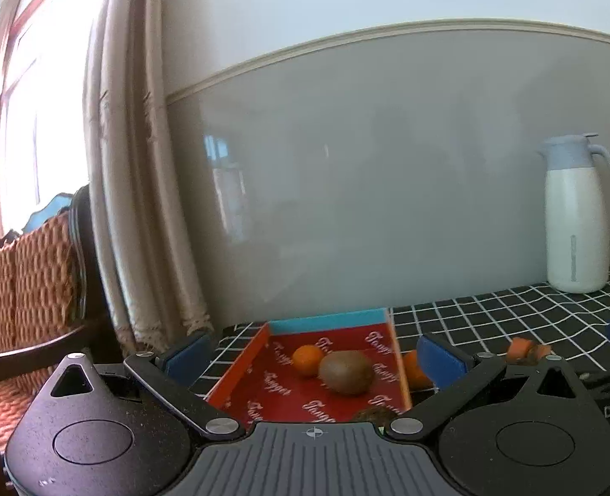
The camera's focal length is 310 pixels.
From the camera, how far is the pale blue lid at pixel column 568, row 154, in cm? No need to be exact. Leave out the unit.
36
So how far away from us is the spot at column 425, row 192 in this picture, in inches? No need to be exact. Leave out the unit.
22
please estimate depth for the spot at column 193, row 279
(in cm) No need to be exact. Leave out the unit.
64
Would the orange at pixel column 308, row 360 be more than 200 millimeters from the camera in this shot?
yes
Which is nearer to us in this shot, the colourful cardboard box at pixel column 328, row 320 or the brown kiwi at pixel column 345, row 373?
brown kiwi
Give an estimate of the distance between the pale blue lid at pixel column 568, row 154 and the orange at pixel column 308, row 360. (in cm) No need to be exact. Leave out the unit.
52
